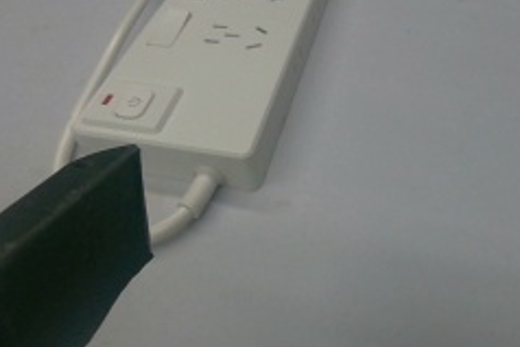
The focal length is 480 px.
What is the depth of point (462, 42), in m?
0.284
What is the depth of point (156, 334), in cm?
17.4
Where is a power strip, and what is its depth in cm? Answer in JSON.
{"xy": [191, 99], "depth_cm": 22.1}
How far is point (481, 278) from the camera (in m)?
0.186
